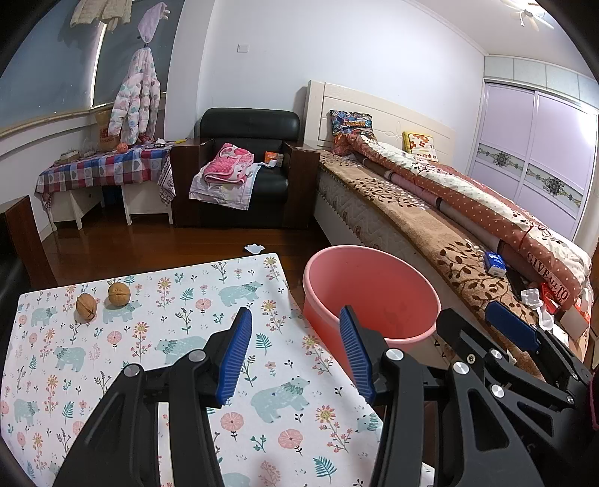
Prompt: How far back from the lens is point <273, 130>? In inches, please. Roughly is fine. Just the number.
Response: 64

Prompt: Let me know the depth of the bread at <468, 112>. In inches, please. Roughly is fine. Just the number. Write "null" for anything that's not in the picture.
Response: null

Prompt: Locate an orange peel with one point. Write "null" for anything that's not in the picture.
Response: null

